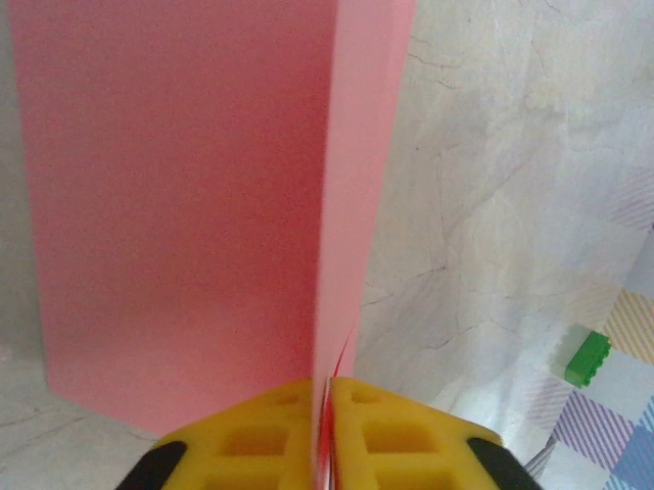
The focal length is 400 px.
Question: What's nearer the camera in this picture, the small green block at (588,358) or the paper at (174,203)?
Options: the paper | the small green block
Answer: the paper

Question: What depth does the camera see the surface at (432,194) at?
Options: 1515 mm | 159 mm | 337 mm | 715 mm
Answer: 159 mm

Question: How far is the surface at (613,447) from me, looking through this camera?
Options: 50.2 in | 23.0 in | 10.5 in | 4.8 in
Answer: 23.0 in

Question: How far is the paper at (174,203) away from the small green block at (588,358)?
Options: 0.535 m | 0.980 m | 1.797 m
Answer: 0.535 m

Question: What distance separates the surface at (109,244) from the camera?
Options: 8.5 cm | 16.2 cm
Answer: 8.5 cm

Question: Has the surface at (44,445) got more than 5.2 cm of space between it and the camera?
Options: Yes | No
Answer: Yes

